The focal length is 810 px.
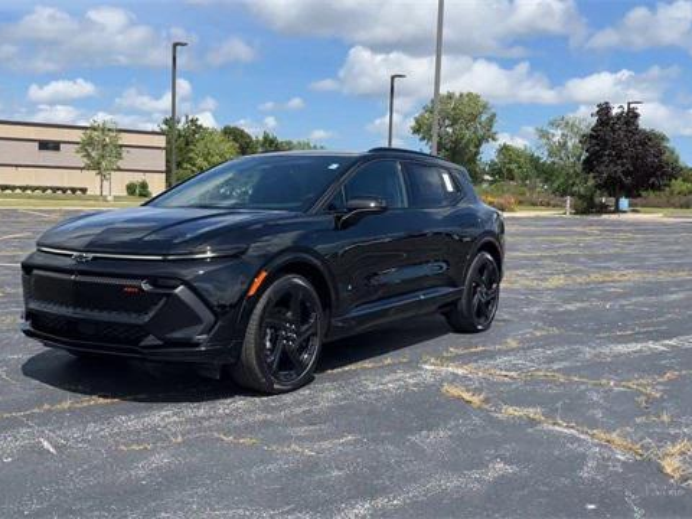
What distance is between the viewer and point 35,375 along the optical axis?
5572 millimetres

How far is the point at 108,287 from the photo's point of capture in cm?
477

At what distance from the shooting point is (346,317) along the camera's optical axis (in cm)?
579

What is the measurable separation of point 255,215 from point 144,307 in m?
1.06

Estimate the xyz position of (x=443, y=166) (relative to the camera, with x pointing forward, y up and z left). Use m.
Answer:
(7.67, 0.88, -0.92)

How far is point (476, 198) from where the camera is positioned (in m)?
8.12

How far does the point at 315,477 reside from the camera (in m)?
3.89

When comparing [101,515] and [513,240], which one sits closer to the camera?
[101,515]

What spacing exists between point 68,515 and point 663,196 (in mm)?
71581

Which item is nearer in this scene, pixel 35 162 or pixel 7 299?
pixel 7 299

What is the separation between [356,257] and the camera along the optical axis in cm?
586

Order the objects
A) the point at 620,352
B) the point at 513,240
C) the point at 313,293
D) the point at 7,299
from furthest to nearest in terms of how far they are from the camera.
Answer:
the point at 513,240 → the point at 7,299 → the point at 620,352 → the point at 313,293

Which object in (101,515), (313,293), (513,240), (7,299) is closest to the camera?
(101,515)

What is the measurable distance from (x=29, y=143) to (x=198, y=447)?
235ft

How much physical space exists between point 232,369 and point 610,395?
8.49 ft

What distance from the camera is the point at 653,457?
172 inches

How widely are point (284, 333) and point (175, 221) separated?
102cm

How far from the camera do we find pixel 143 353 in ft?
15.6

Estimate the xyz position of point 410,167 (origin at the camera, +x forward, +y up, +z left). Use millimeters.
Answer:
(6983, 787, -550)

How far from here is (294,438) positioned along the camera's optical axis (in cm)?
443

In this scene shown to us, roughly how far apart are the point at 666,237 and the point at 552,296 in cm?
1662

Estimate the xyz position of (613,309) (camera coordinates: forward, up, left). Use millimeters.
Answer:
(9540, -578, -3105)

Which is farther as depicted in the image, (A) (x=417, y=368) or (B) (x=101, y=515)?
(A) (x=417, y=368)
